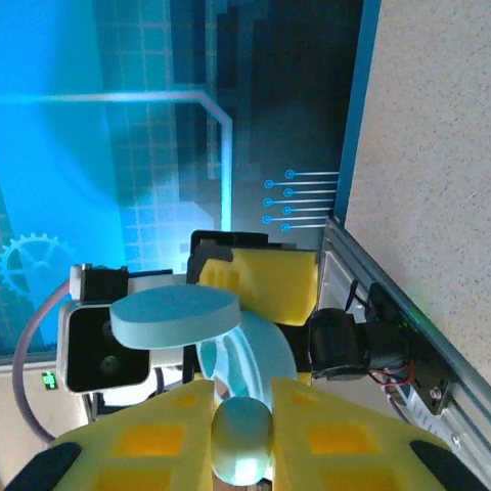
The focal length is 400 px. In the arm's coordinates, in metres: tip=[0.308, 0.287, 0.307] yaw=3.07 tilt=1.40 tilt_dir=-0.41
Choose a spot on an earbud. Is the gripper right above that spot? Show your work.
Earbud: pixel (244, 440)
Where the gripper would land: (242, 398)
Gap right in the image ≈ 0.008 m
Gap up in the image ≈ -0.005 m
Image right, in the arm's axes = (cos(yaw), sin(yaw)) = (cos(3.07), sin(3.07)) = (-0.997, 0.072)
Image up, in the arm's axes = (-sin(yaw), cos(yaw)) = (-0.072, -0.997)
Move = gap right * image right + gap up * image up = 0.008 * (-0.997, 0.072) + (-0.005) * (-0.072, -0.997) = (-0.008, 0.006) m
New position = tip + move = (0.308, 0.287) + (-0.008, 0.006) = (0.300, 0.293) m
Length of the move = sqrt((-0.008)^2 + 0.006^2) = 0.010 m
Lined up (within 0.02 m)? 0.010 < 0.02, so yes
